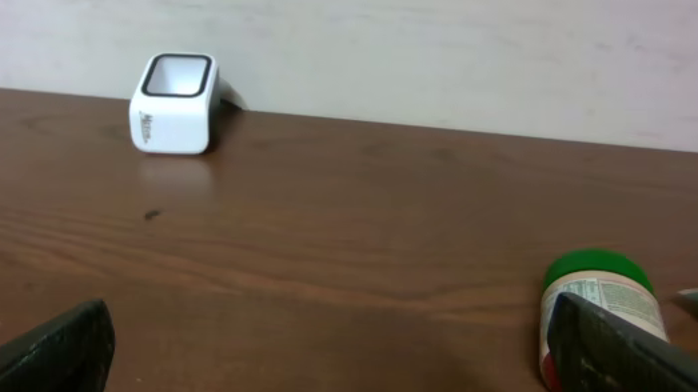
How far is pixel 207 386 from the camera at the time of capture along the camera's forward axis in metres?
0.263

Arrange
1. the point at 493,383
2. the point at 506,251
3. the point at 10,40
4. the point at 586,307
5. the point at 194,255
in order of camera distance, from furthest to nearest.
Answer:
the point at 10,40
the point at 506,251
the point at 194,255
the point at 493,383
the point at 586,307

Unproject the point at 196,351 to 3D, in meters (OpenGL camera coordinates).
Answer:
(-0.099, -0.101, -0.281)

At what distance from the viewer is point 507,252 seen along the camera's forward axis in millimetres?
398

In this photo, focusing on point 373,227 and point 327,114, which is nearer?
point 373,227

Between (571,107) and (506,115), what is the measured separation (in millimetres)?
85

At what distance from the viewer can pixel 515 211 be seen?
457 mm

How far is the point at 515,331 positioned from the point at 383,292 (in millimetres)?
98

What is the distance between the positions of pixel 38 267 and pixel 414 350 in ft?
0.961

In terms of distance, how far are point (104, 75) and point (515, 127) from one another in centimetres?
59.6

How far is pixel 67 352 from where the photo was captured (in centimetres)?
7.8

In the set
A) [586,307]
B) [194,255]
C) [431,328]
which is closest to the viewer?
[586,307]

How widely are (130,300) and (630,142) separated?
2.129 feet

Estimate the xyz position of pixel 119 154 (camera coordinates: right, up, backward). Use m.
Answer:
(-0.266, 0.049, -0.484)

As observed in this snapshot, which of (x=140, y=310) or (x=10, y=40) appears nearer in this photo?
(x=140, y=310)

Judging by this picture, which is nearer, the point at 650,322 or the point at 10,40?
the point at 650,322

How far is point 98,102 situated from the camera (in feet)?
1.982

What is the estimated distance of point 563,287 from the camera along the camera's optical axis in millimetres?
284

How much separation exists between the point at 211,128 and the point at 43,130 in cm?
22.1

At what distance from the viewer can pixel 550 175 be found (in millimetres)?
529

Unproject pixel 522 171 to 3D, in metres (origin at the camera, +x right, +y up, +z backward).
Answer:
(0.208, 0.030, -0.533)

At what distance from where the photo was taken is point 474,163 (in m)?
0.539

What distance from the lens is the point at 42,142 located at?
0.492 metres
